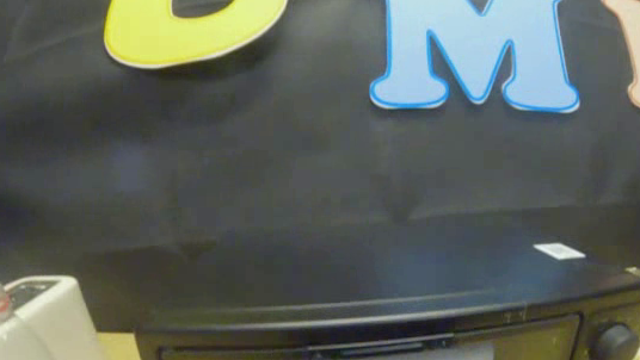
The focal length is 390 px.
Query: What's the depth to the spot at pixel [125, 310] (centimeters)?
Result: That's 56.2 centimeters.
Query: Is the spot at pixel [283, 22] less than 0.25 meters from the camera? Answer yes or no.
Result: No
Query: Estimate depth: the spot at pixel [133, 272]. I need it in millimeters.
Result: It's 559 millimeters away.
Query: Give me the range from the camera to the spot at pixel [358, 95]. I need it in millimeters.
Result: Around 558 millimeters.
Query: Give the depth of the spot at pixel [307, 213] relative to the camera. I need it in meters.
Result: 0.559 meters.
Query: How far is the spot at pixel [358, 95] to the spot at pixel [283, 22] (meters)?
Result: Straight line: 0.184 meters.
